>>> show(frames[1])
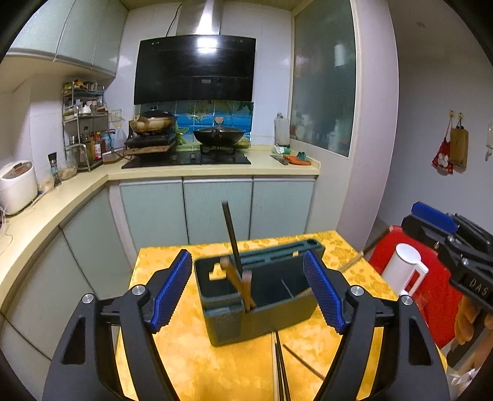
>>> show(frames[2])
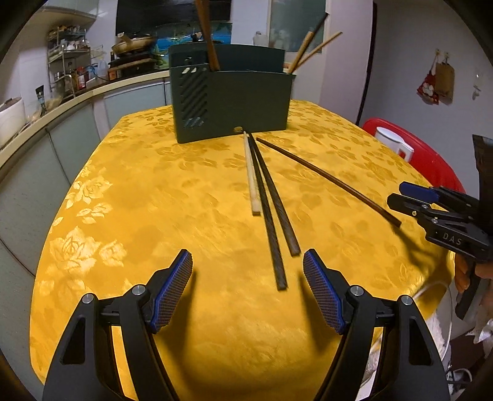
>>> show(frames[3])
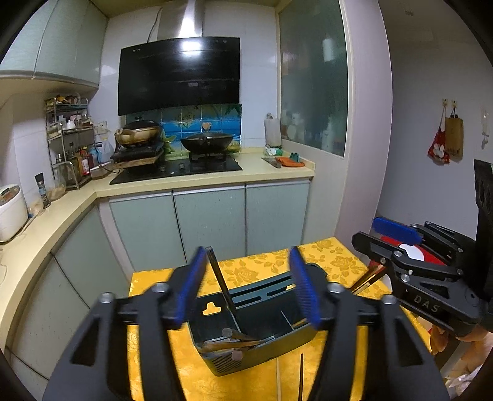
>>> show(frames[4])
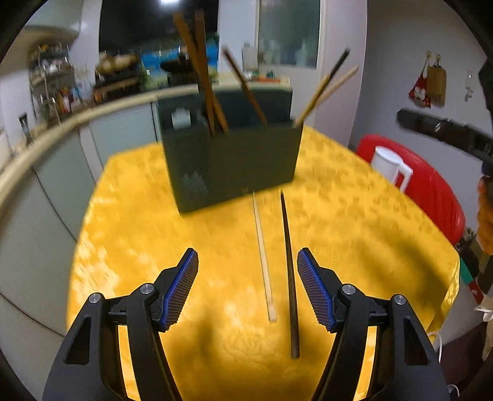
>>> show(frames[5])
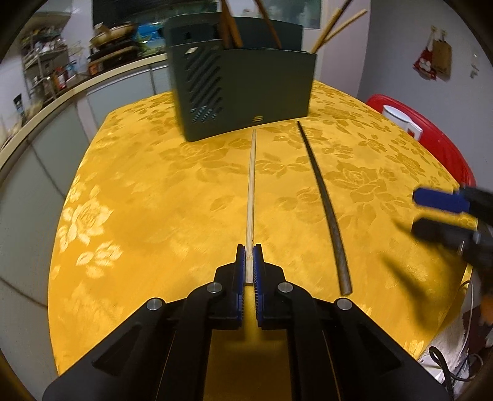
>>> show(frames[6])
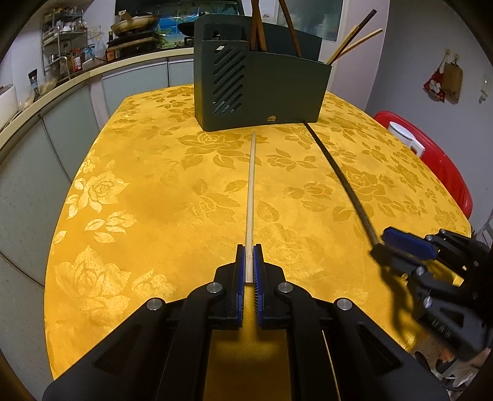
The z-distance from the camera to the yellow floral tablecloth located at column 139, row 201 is 0.16 meters.
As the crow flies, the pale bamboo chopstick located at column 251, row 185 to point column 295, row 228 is 0.06 meters.
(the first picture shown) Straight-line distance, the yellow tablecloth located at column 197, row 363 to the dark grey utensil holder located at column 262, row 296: 0.17 meters.
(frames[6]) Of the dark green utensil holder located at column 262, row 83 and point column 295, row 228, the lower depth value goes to point column 295, row 228.
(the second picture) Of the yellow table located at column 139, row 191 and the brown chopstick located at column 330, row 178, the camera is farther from the brown chopstick.
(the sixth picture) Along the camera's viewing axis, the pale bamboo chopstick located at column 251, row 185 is 0.18 meters out.
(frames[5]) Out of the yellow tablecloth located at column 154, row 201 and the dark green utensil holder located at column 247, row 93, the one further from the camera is the dark green utensil holder.
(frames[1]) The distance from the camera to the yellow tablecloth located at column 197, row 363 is 0.23 meters.
